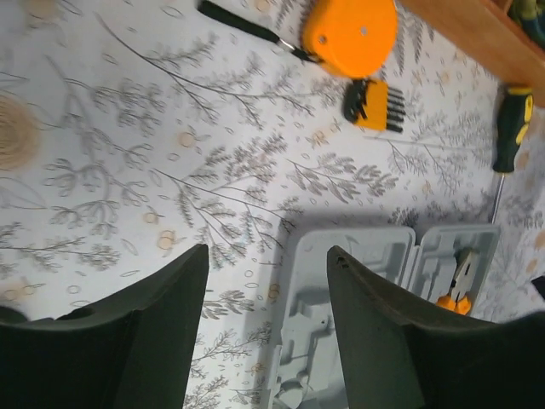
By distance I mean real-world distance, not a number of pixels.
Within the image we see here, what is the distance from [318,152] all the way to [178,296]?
172 millimetres

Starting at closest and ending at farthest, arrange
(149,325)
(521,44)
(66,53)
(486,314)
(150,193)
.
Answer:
(149,325) → (66,53) → (150,193) → (521,44) → (486,314)

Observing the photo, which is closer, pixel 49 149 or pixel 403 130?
pixel 49 149

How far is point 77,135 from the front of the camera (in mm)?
180

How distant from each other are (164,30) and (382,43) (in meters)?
0.138

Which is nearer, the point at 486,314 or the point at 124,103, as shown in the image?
the point at 124,103

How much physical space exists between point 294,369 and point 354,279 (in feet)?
0.746

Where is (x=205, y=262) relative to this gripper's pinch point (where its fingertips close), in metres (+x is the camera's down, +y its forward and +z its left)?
(0.005, -0.003, 0.026)

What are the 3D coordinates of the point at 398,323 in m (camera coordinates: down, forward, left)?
(0.023, 0.067, -0.025)

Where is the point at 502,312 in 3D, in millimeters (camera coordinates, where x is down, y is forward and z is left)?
(143, 451, -315)

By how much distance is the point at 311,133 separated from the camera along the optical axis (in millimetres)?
240

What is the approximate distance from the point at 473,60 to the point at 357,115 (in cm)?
13.4

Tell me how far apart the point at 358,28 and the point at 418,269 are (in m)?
0.219

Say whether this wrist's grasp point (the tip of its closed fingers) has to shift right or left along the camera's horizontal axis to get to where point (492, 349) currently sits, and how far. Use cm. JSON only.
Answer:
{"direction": "right", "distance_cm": 3.3}

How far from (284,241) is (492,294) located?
330mm

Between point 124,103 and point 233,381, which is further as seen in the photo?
point 233,381

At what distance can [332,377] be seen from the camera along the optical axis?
31.1 cm

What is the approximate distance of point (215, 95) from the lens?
0.668ft

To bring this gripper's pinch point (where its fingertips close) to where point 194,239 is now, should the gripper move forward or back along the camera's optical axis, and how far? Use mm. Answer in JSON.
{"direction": "forward", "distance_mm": 78}

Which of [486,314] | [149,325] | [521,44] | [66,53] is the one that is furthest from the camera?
[486,314]

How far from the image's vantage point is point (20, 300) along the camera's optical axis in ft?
0.631

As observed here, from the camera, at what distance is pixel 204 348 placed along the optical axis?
0.848ft

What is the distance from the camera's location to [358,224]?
28.6 centimetres

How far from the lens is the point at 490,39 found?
24.5cm

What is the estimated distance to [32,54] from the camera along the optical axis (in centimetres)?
16.1

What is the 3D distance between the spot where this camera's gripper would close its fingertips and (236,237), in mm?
94

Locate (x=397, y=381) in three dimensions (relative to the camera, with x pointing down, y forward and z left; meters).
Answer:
(0.036, 0.068, -0.025)
